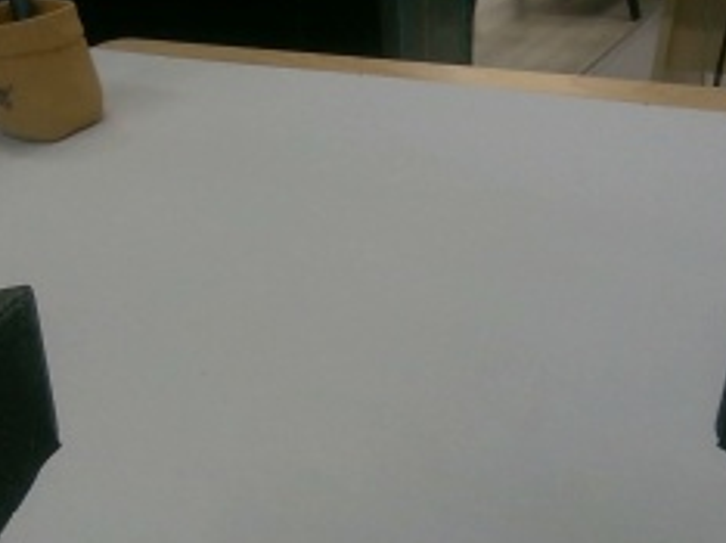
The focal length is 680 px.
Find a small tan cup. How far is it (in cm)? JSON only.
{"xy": [29, 54], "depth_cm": 42.2}
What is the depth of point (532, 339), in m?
0.239
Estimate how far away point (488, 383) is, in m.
0.225
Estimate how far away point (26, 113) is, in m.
0.442
